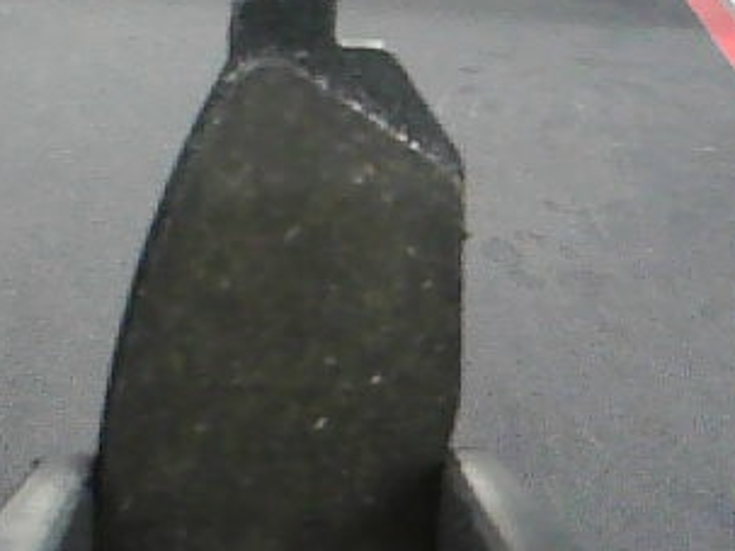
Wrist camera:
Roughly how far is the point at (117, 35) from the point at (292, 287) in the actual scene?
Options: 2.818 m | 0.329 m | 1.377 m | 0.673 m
0.673 m
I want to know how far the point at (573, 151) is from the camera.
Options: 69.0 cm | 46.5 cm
69.0 cm
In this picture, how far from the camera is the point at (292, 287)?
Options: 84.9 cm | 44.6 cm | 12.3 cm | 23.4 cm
12.3 cm
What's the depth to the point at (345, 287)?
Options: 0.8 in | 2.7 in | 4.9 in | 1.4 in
4.9 in
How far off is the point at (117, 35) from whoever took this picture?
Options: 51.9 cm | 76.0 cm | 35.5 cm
76.0 cm
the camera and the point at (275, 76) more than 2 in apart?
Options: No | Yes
Yes
